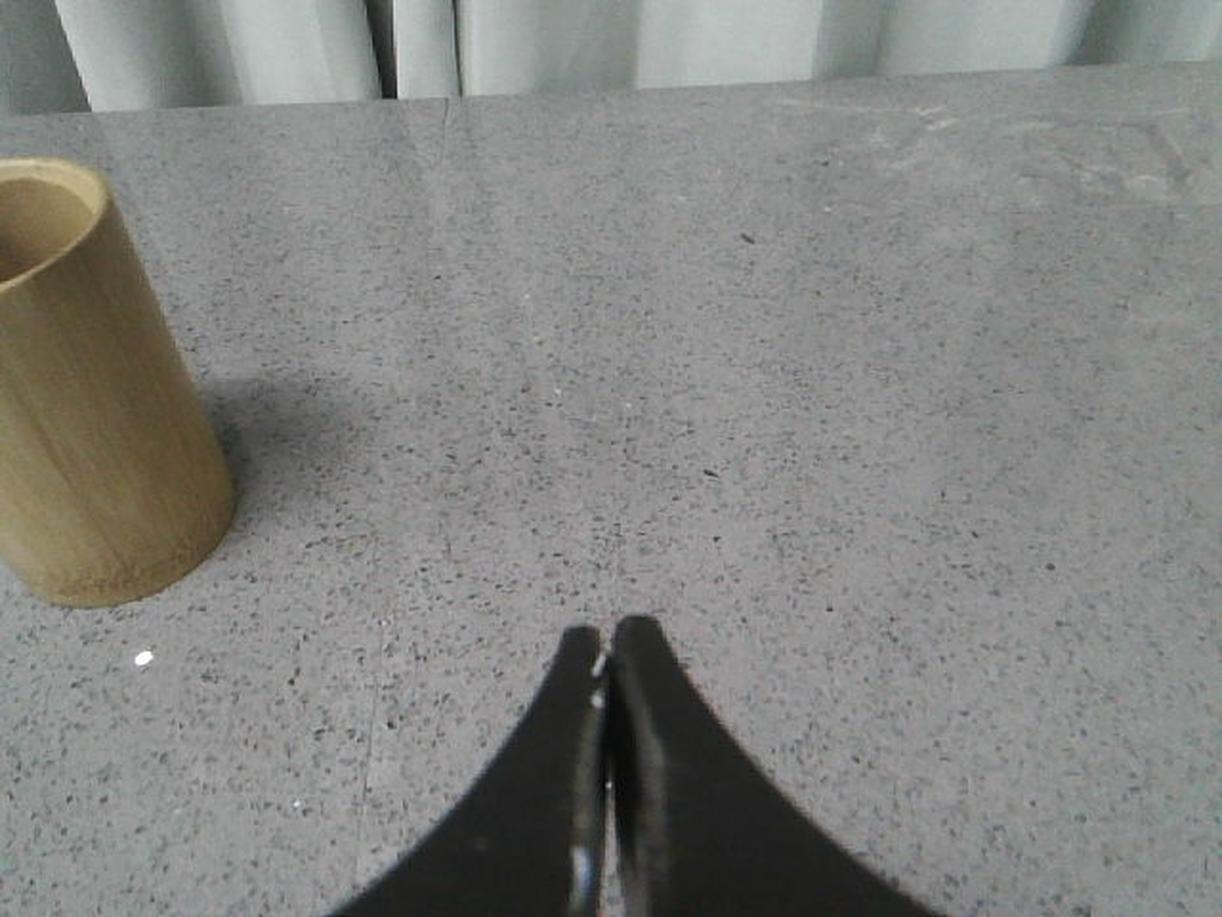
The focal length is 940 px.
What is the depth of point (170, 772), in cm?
28.6
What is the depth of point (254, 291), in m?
0.47
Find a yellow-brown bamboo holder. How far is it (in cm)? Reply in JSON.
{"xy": [117, 488], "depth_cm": 30.0}
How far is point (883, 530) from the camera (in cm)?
35.1
